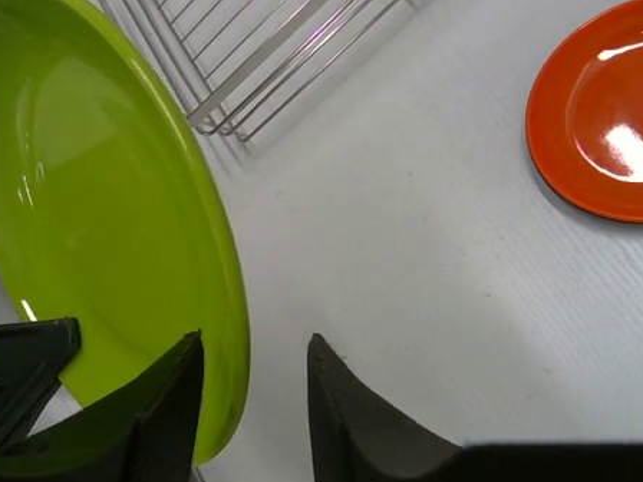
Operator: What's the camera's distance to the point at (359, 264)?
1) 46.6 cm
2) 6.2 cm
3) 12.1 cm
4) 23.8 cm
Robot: 1
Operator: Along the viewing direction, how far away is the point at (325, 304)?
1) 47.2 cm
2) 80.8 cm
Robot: 1
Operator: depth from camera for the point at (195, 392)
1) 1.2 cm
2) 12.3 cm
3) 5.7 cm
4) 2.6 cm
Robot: 2
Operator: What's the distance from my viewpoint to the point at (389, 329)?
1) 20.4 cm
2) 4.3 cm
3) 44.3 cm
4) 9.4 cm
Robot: 3
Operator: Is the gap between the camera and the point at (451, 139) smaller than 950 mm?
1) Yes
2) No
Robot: 1
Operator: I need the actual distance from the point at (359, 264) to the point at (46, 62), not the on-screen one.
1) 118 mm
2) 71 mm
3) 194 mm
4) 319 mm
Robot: 4
